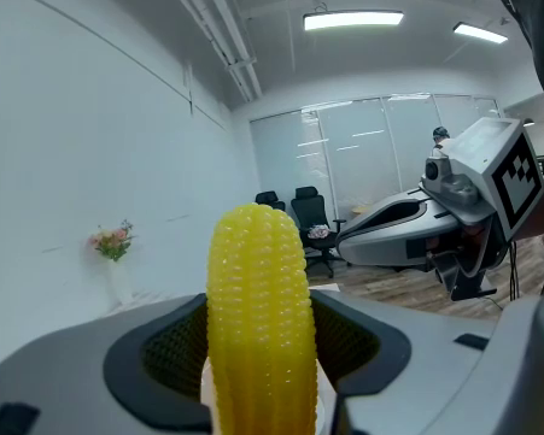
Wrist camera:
The camera is separated from pixel column 232, row 65 by 5.0 feet.
The camera's distance to pixel column 374, row 188 comes out to 8.2 feet.
The range from the camera to pixel column 87, row 158 is 1.7 feet.
The nearer to the camera, of pixel column 117, row 160 and pixel column 275, row 207, is pixel column 117, row 160.
From where the picture was taken, pixel column 174, row 258 is about 3.4 feet away.
The camera's distance to pixel column 252, row 145 comes out to 8.4 feet.
The distance of pixel column 275, row 207 from pixel column 174, row 258 is about 5.4 feet.
